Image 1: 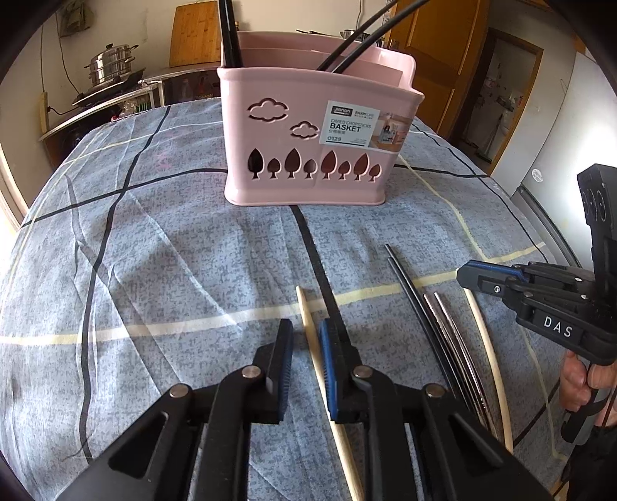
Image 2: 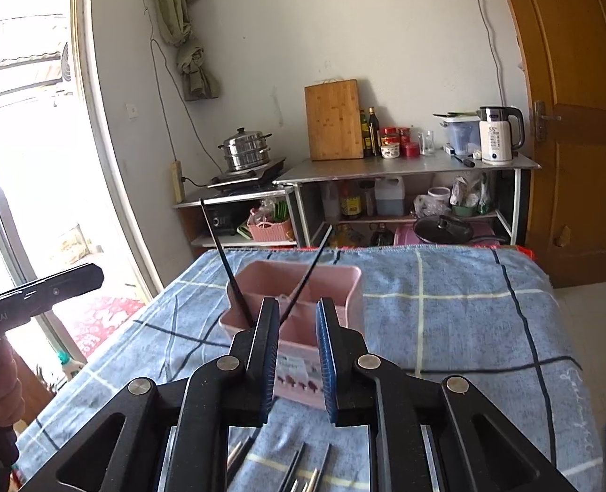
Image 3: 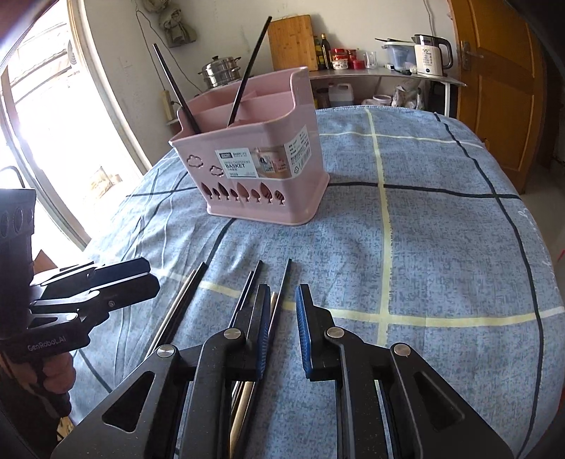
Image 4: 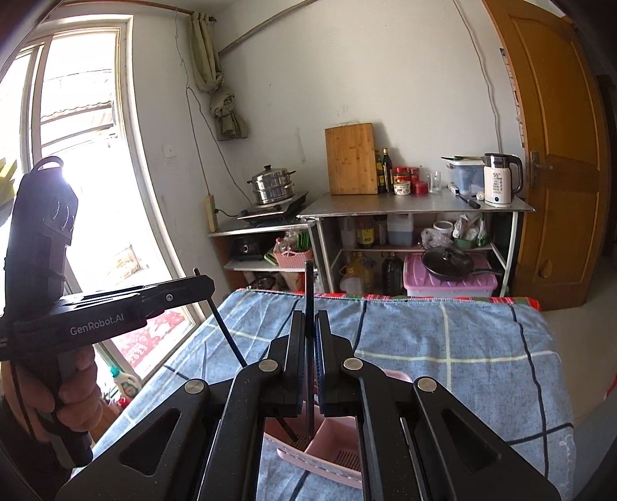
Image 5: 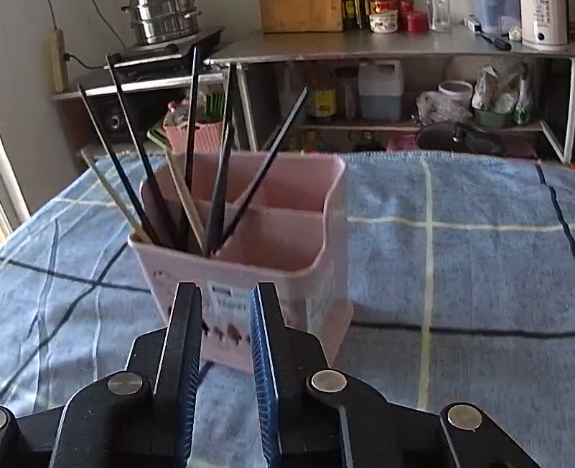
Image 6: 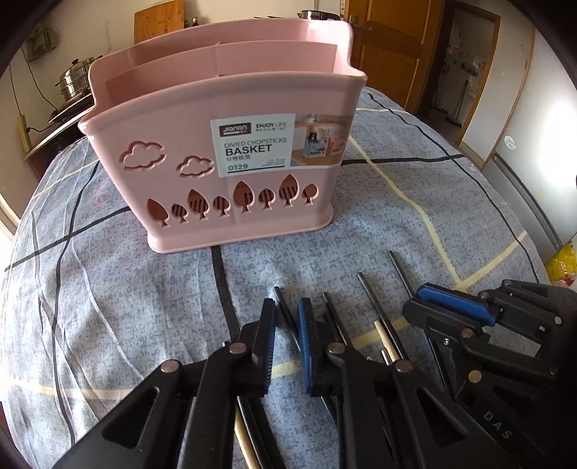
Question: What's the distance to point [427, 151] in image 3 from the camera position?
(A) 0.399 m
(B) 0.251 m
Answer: B

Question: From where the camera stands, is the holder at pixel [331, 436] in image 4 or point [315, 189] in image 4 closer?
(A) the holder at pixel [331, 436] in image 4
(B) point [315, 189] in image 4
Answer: A

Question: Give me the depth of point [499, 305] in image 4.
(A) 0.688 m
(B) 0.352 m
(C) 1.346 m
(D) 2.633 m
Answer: B

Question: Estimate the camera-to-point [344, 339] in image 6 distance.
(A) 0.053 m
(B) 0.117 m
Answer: B

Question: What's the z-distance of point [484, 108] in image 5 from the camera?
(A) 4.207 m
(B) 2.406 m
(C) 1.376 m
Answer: C

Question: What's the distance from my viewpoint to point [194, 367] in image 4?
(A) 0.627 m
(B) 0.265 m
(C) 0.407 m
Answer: C

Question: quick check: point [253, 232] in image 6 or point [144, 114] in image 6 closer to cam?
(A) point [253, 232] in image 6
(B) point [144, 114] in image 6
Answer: B

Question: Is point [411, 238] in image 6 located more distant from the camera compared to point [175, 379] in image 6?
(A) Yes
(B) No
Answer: A

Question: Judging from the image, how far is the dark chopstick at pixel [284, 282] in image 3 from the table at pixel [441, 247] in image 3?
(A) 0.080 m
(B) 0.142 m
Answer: B

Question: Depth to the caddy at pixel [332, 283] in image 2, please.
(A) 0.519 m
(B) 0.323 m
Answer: B

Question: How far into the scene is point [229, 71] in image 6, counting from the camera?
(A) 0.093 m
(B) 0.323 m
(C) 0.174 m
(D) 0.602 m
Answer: A

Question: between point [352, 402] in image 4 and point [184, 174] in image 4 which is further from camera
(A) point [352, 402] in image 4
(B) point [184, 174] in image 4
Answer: B

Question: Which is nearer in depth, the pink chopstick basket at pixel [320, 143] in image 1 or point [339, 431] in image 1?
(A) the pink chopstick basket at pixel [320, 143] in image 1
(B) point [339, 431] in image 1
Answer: B

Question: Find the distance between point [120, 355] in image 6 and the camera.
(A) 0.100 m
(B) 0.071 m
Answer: A

